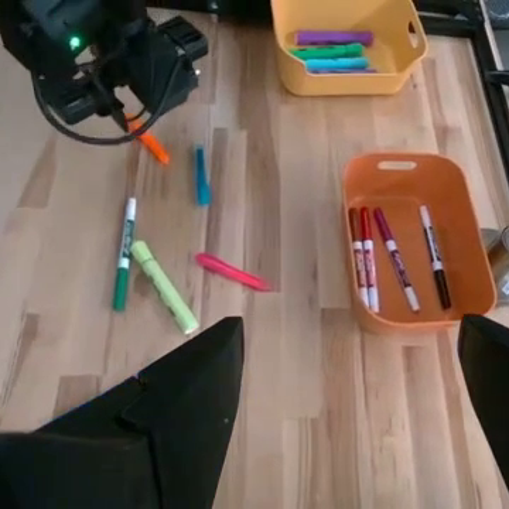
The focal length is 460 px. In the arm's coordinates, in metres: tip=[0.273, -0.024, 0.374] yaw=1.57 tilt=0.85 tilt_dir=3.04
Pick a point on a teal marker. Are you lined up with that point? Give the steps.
Teal marker: pixel (122, 284)
Where the gripper would land if it went straight down: (281, 457)
Error right in the picture ~ -0.178 m
Error up in the picture ~ 0.167 m
Picture right, in the arm's axes = (cos(yaw), sin(yaw)) = (cos(1.57), sin(1.57)) = (0.001, 1.000)
Picture up, in the arm's axes = (-sin(yaw), cos(yaw)) = (-1.000, 0.001)
Move = error right * picture right + error up * picture up = -0.178 * (0.001, 1.000) + 0.167 * (-1.000, 0.001) = (-0.167, -0.178) m
Goal = tip + move = (0.273, -0.024) + (-0.167, -0.178) = (0.106, -0.202) m
Distance to move = sqrt((-0.167)**2 + (-0.178)**2) = 0.244 m
Lined up (within 0.02 m)? 0.244 >= 0.02, so no
